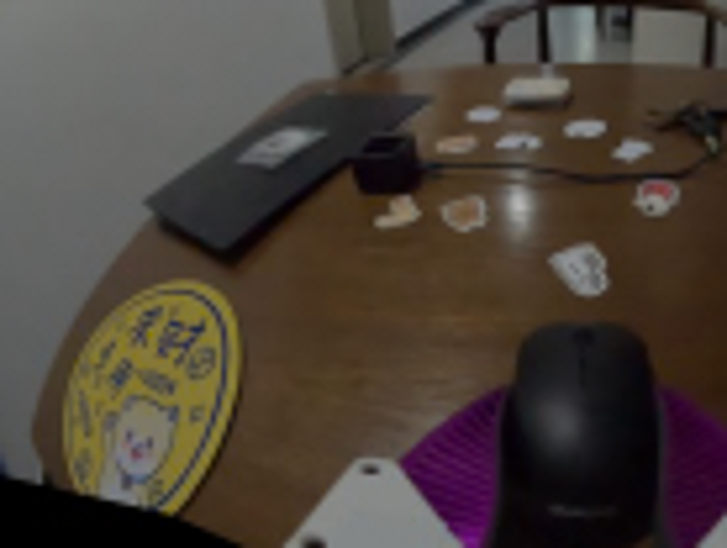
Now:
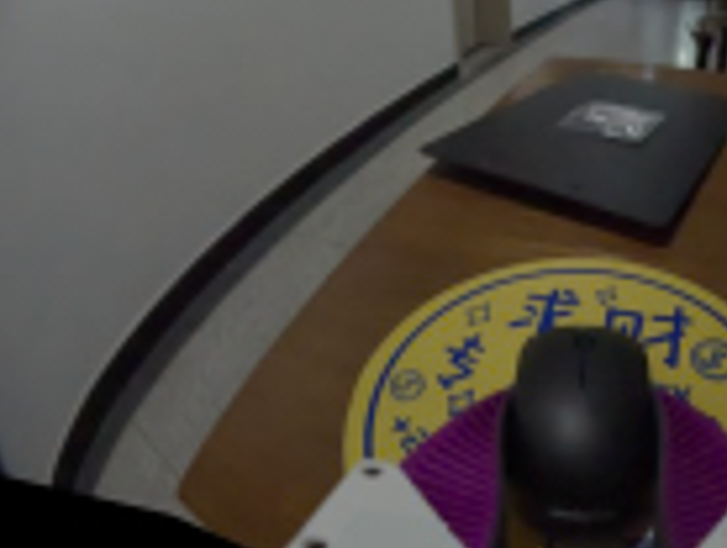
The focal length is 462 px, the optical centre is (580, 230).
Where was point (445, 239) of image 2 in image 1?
[132, 275]
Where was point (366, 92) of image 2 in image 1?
[244, 122]
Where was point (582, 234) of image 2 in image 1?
[192, 263]
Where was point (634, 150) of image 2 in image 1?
[267, 176]
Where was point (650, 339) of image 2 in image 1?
[176, 348]
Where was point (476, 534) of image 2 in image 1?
on the gripper
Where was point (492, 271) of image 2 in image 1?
[137, 297]
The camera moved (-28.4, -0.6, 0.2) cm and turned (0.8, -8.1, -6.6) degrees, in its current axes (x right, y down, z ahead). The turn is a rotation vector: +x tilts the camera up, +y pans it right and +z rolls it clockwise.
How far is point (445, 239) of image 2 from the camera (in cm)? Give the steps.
In image 1: (132, 275)
Lens distortion: too large to triangulate
Depth by eye ≈ 31.5 cm
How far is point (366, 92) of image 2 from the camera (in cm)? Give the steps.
In image 1: (244, 122)
Lens distortion: too large to triangulate
Depth by eye ≈ 201.2 cm
